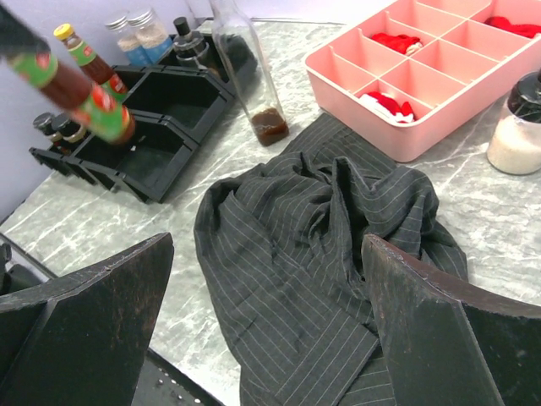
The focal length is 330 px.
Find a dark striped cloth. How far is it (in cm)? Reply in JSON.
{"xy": [281, 228], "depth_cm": 42.1}
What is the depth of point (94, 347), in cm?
8.9
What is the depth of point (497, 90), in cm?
46.0
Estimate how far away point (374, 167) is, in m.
0.465
